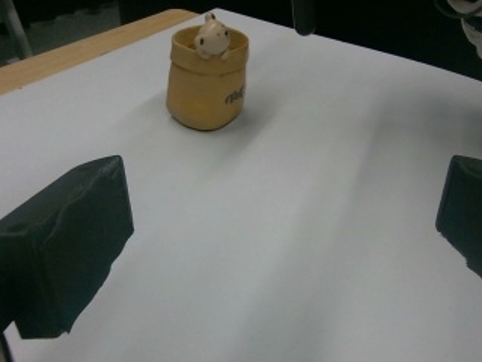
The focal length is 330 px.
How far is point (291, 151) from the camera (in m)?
0.32
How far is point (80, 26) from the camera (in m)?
1.86
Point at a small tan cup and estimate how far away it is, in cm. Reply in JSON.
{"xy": [205, 80], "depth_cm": 29.5}
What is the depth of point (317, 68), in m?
0.48
